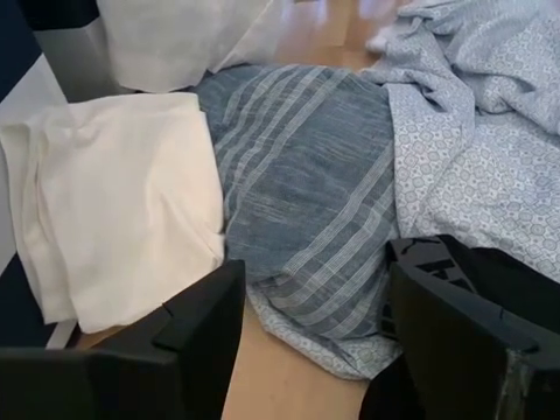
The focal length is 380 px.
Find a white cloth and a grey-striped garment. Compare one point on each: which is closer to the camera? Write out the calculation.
White cloth: pixel (117, 188), depth ≈ 22.9 cm
Grey-striped garment: pixel (300, 126), depth ≈ 26.0 cm
Comparison: 22.9 < 26.0
Answer: white cloth
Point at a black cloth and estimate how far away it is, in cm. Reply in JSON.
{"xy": [482, 270], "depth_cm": 19.3}
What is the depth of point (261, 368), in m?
0.242
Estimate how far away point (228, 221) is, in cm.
25.0
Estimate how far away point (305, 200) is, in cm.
23.2
